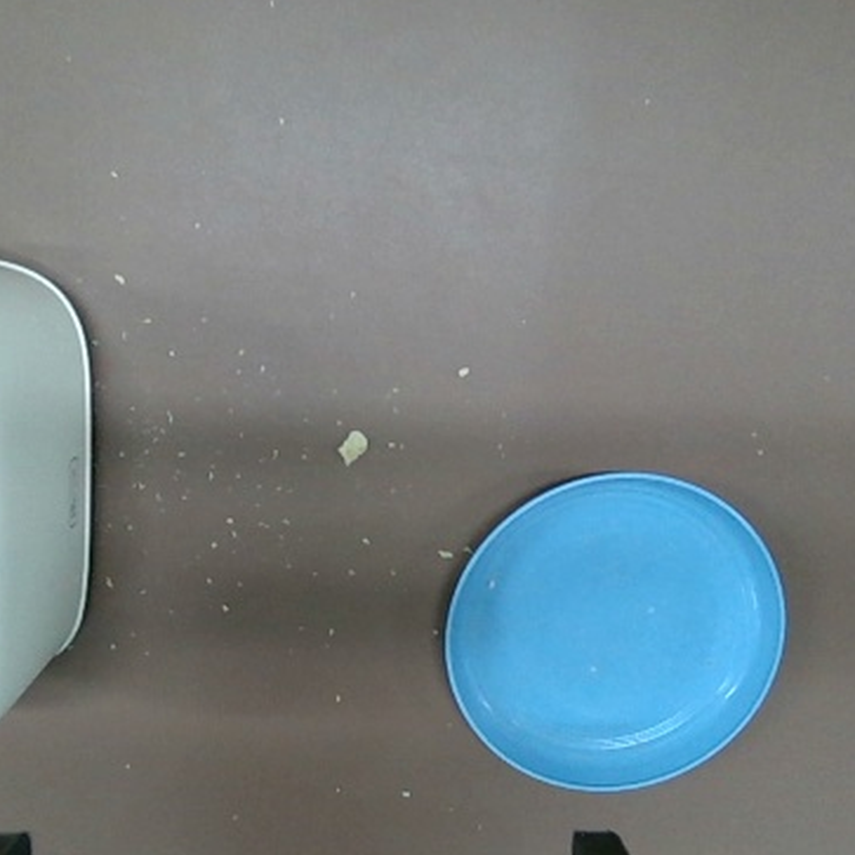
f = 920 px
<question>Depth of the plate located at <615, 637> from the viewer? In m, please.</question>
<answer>Roughly 0.547 meters.</answer>
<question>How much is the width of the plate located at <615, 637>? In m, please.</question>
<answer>Roughly 0.197 meters.</answer>
